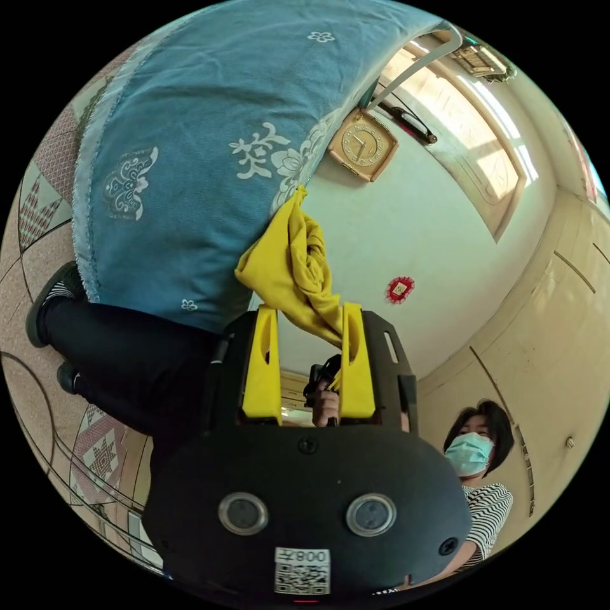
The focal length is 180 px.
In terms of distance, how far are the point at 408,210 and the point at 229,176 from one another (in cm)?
146.3

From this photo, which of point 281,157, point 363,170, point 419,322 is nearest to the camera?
point 281,157

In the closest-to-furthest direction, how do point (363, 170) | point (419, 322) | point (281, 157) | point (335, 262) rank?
1. point (281, 157)
2. point (363, 170)
3. point (335, 262)
4. point (419, 322)

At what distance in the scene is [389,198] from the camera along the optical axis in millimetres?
1081

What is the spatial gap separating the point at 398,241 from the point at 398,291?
49.6cm

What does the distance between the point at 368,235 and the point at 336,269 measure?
0.377 m

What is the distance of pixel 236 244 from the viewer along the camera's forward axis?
0.199 meters

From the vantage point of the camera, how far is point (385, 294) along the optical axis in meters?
1.600

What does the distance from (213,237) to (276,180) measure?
9.7cm

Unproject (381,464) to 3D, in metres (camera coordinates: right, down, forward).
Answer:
(0.023, 0.048, 0.041)

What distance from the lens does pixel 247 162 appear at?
0.442 ft

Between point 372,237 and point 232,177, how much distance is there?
4.405 ft

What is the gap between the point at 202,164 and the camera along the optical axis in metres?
0.125

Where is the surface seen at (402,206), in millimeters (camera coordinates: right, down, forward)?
(721, -797, 1115)

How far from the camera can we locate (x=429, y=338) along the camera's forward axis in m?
2.001

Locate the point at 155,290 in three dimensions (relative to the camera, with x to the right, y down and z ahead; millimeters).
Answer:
(-236, -32, 215)

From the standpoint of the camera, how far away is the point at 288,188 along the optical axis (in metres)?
0.183

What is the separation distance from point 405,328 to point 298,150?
209.3 centimetres

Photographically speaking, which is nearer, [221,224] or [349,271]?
[221,224]

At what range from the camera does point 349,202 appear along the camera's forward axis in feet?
3.641

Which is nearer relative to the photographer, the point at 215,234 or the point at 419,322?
the point at 215,234

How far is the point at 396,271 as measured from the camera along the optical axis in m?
1.455

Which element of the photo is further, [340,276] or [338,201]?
[340,276]
